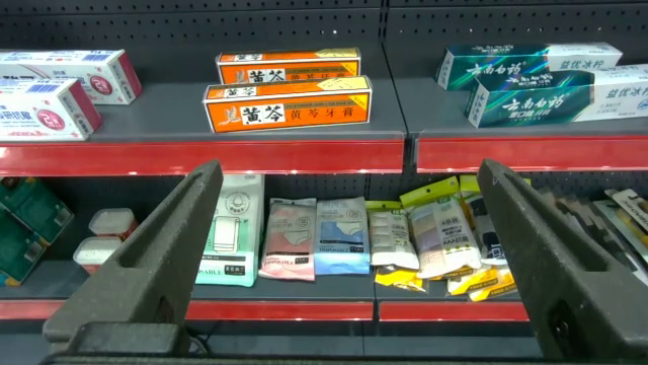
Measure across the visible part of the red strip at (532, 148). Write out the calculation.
Actual span ≈ 3.8 cm
Edge pixels: (532, 137), (532, 170)
Apparent span = 170 - 137 = 33 px
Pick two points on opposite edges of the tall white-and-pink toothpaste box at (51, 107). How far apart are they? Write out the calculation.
Actual span ≈ 6.9 cm
Edge pixels: (51, 79), (51, 140)
Apparent span = 140 - 79 = 61 px
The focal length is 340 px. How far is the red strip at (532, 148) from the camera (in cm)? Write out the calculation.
Distance from the camera = focal length × actual span / apparent span = 340 × 3.8 / 33 = 39.2 cm
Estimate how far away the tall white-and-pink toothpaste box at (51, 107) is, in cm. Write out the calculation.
Distance from the camera = focal length × actual span / apparent span = 340 × 6.9 / 61 = 38.5 cm
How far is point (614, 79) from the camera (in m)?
0.38
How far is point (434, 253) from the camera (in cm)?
69.2
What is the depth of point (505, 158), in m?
0.38
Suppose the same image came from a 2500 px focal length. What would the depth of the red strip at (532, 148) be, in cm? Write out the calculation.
Distance from the camera = focal length × actual span / apparent span = 2500 × 3.8 / 33 = 287.9 cm
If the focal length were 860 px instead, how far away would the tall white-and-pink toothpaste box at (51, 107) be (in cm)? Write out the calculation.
Distance from the camera = focal length × actual span / apparent span = 860 × 6.9 / 61 = 97.3 cm
